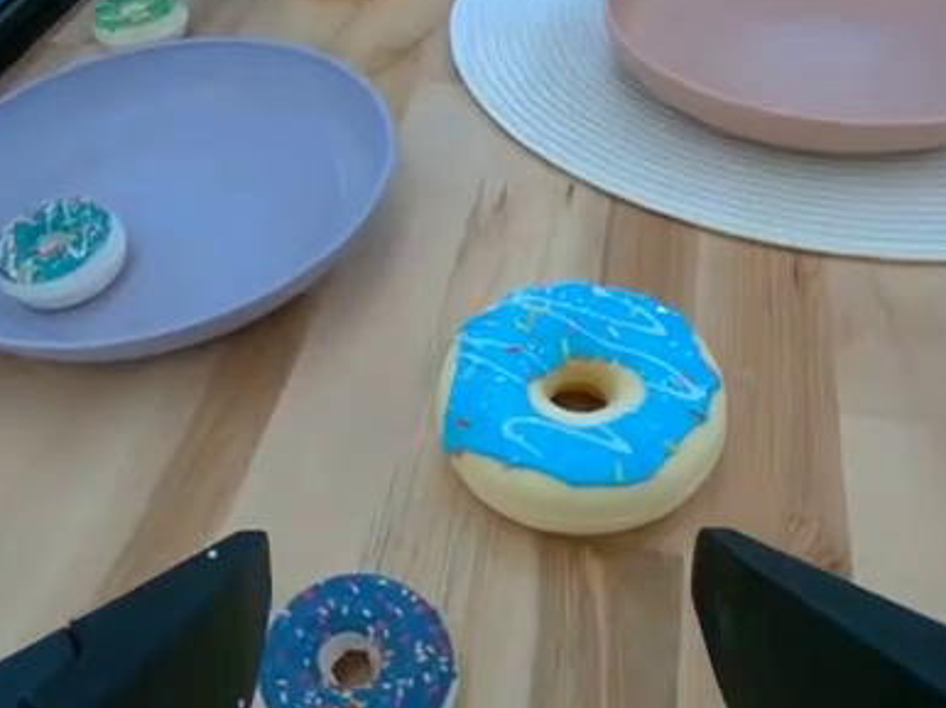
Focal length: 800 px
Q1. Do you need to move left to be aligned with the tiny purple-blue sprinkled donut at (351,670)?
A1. yes

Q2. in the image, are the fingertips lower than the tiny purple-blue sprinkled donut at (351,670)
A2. no

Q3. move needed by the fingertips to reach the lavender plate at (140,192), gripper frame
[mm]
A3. left: 122mm, up: 38mm and forward: 237mm

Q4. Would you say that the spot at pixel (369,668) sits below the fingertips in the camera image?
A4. yes

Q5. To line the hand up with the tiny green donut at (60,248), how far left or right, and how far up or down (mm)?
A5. left: 138mm and up: 21mm

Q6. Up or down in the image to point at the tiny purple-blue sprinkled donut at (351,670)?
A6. down

